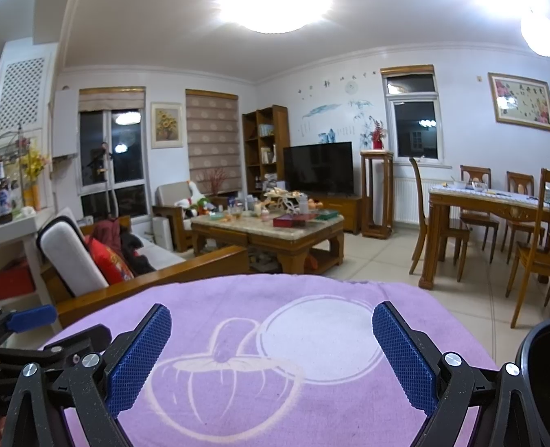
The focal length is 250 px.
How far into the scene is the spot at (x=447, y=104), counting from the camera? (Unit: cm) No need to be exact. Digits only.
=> 253
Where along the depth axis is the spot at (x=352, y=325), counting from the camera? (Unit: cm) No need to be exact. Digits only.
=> 29
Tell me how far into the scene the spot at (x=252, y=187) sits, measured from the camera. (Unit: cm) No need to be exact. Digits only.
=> 474
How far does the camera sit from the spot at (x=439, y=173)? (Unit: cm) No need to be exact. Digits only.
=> 284
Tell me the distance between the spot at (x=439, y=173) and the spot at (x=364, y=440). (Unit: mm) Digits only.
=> 3560
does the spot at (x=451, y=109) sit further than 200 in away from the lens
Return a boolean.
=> false
